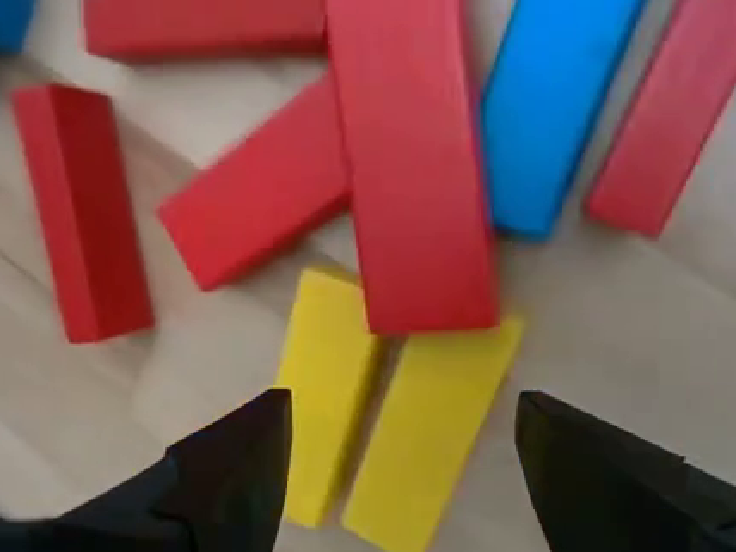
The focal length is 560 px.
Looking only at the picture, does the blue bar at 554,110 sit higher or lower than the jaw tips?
Higher.
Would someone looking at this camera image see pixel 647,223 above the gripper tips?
Yes.
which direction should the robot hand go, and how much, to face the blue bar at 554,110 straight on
3.1 centimeters to the right and 5.5 centimeters up.
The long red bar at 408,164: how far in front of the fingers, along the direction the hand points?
Roughly 2.7 centimeters.
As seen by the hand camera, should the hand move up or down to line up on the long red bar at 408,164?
Up.
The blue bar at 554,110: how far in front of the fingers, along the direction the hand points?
Roughly 3.0 centimeters.
